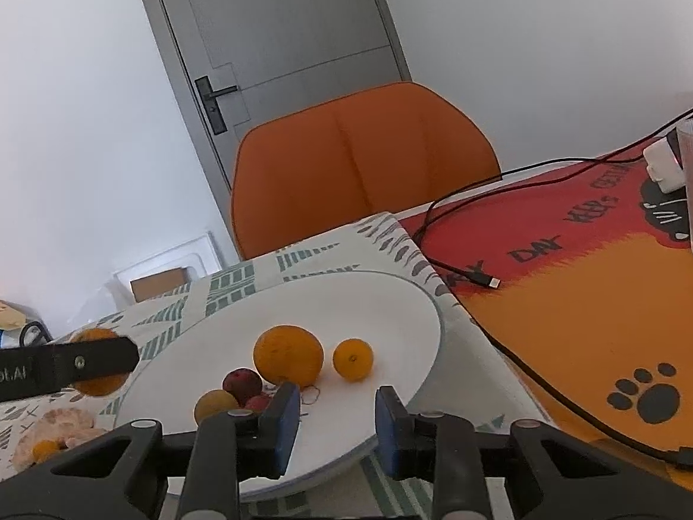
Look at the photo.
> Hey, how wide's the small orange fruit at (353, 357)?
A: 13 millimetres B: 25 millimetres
B
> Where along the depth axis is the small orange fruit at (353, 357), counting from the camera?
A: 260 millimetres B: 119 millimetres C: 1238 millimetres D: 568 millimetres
A
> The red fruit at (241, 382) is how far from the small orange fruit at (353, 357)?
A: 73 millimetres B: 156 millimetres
A
